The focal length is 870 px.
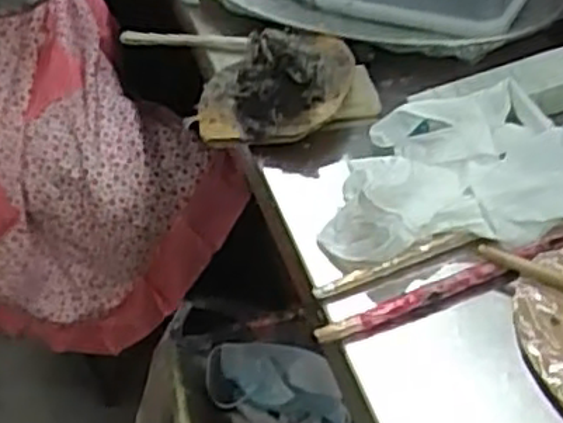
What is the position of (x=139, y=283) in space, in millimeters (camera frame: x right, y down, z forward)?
(-169, 85, 1036)

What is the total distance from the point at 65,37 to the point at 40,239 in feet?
0.80

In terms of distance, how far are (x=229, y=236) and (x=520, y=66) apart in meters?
0.43

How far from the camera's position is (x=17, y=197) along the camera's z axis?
3.122ft

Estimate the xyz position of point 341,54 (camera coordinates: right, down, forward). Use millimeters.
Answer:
(44, -114, 627)

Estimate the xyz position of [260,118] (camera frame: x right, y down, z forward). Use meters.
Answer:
(-0.014, -0.063, 0.591)

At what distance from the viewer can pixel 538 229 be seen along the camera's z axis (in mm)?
488

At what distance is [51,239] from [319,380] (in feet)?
1.17

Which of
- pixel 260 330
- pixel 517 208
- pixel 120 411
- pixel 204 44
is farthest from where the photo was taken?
pixel 120 411

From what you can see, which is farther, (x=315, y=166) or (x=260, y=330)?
(x=260, y=330)

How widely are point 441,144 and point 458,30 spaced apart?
0.441 feet

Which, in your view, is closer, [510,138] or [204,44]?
[510,138]

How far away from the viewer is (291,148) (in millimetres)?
575

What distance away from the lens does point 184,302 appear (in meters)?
1.00

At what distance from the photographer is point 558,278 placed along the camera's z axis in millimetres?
460

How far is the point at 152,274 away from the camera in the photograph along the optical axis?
101.9 centimetres

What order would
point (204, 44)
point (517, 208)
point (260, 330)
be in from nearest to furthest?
point (517, 208), point (204, 44), point (260, 330)

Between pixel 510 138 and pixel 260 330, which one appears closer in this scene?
pixel 510 138

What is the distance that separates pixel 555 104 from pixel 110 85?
59.8cm

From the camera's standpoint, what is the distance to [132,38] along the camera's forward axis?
2.365 ft

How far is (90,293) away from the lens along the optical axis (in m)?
1.06

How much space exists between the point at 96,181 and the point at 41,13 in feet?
0.79

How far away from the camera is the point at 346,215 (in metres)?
0.50
